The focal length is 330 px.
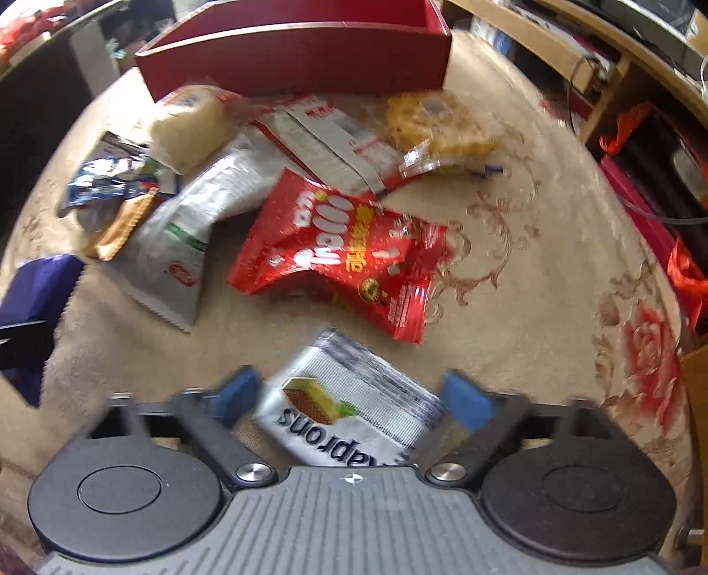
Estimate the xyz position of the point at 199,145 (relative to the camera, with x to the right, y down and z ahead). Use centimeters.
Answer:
(-11.1, -10.9, 19.7)

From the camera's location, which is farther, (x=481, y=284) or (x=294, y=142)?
(x=294, y=142)

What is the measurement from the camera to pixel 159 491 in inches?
1.73

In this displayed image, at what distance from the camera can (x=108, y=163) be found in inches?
7.13

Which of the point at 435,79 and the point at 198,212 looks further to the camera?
the point at 435,79

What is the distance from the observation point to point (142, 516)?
0.119 ft

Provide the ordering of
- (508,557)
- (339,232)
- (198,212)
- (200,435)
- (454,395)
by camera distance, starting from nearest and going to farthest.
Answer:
(508,557) < (200,435) < (454,395) < (198,212) < (339,232)

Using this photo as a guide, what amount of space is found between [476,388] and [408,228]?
0.309 ft

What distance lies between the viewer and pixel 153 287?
0.508ft

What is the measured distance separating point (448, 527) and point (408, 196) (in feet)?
0.614

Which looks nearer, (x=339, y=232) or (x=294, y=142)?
(x=339, y=232)

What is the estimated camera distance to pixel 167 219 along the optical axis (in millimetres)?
151

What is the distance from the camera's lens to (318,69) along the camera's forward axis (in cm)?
22.3

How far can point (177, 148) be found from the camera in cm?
19.1

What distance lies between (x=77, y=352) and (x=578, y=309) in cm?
31.0

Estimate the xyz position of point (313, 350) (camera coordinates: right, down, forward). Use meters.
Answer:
(-0.017, 0.021, 0.130)

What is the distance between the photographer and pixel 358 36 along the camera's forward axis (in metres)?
0.193

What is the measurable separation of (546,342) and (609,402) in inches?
2.37

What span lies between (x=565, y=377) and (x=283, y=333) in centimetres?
15.4

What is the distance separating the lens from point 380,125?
0.222m

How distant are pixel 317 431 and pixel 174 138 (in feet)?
0.684

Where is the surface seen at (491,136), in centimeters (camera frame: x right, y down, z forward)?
(8.4, -10.0, 17.3)

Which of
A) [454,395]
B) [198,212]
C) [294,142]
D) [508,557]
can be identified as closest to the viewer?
[508,557]
